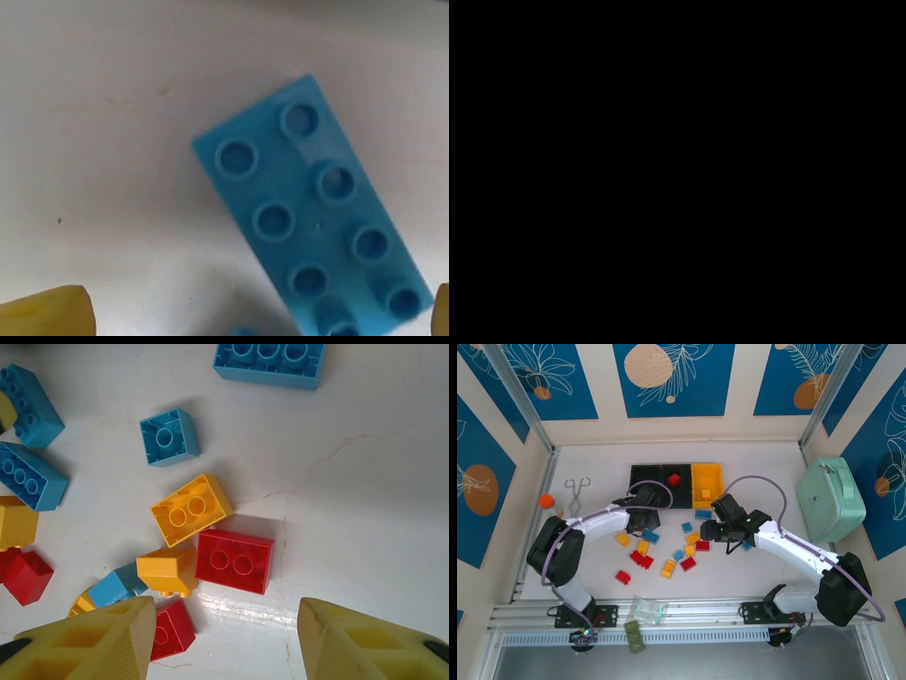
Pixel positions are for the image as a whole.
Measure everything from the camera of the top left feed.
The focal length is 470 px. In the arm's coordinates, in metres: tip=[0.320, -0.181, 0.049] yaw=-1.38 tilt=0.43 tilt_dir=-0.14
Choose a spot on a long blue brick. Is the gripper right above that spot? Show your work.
Long blue brick: pixel (314, 219)
Where the gripper would land: (244, 259)
Offset right in the image ~ 0.014 m
Offset up in the image ~ 0.016 m
Image right, in the arm's axes = (cos(yaw), sin(yaw)) = (cos(-1.38), sin(-1.38)) = (0.190, -0.982)
Image up, in the arm's axes = (-sin(yaw), cos(yaw)) = (0.982, 0.190)
Move = offset right * image right + offset up * image up = 0.014 * (0.190, -0.982) + 0.016 * (0.982, 0.190) = (0.018, -0.011) m
Goal = tip + move = (0.320, -0.181) + (0.018, -0.011) = (0.338, -0.192) m
Length of the move = sqrt(0.018**2 + (-0.011)**2) = 0.021 m
Lined up (within 0.02 m)? 0.021 >= 0.02, so no
